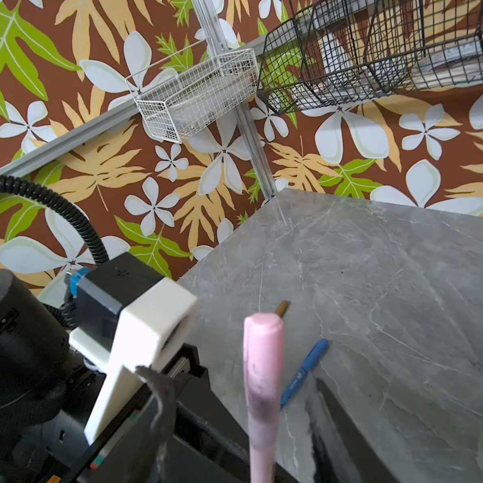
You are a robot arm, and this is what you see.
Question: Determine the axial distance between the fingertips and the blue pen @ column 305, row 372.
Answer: 22 cm.

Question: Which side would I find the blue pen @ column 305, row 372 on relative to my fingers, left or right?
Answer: Right.

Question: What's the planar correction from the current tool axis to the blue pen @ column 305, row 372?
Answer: Right: 10 cm and down: 27 cm.

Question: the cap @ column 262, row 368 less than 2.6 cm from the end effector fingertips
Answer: Yep.

